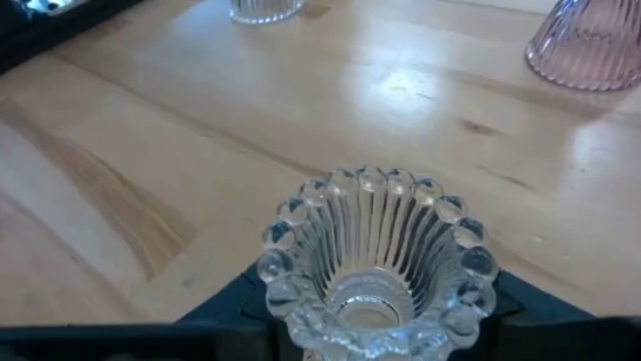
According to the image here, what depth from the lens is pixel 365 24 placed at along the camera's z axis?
0.29 meters

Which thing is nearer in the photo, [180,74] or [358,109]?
[358,109]

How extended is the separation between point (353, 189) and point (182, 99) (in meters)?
0.20

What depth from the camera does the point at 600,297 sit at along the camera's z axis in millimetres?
138

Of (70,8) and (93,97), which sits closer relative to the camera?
(93,97)

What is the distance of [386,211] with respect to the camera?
0.304ft

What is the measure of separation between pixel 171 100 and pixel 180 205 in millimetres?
97

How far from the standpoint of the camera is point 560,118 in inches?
7.93

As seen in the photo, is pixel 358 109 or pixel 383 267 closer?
pixel 383 267

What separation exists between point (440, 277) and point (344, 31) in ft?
0.82

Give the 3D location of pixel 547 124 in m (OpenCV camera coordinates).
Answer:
(0.120, -0.030, 0.200)

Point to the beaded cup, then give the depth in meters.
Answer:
[367,247], 0.098 meters

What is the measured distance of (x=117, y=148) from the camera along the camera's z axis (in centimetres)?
23.5

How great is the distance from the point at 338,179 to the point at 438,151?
0.401 feet

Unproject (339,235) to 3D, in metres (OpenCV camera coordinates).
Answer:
(0.005, 0.014, 0.096)

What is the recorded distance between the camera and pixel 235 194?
0.646 ft

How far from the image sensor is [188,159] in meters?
0.22

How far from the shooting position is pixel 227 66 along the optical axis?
0.28 m
